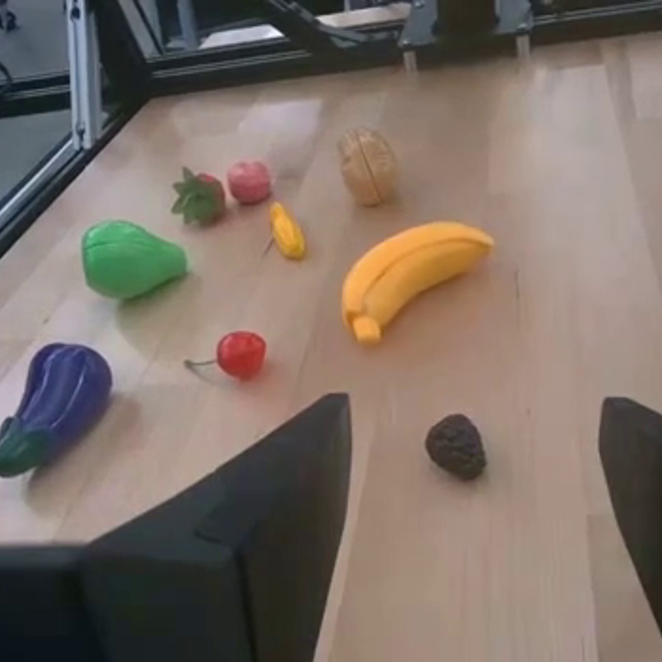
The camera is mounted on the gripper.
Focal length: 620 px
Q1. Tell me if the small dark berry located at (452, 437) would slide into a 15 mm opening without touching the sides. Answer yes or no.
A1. no

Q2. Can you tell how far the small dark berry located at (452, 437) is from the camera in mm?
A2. 258 mm

